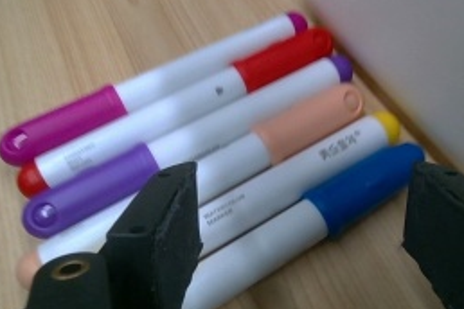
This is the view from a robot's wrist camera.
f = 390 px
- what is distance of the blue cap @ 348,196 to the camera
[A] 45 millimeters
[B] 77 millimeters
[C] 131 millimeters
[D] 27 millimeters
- [C] 131 millimeters
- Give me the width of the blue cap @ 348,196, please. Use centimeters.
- 1.5 centimeters.
